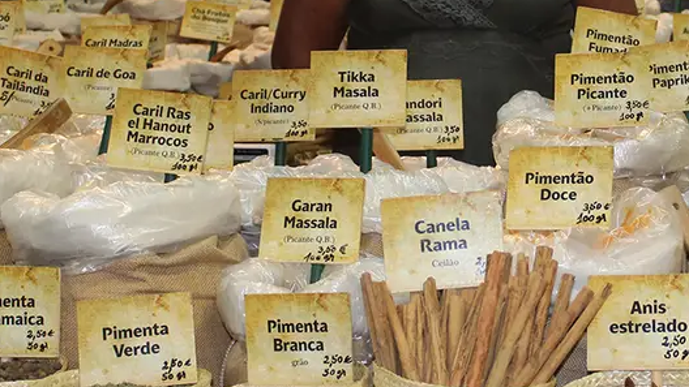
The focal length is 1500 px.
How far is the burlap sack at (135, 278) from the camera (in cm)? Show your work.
Edge pixels: (60, 336), (230, 336)
True span ≈ 20.6 cm
Span in the image = 230 - 60 = 170 px
Depth = focal length × true span / span in the image = 1500 × 20.6 / 170 = 181.8 cm
